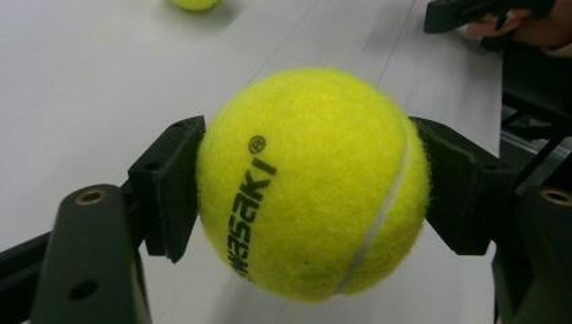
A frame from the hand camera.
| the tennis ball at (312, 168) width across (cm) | 6.4 |
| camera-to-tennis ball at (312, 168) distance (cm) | 6.9 |
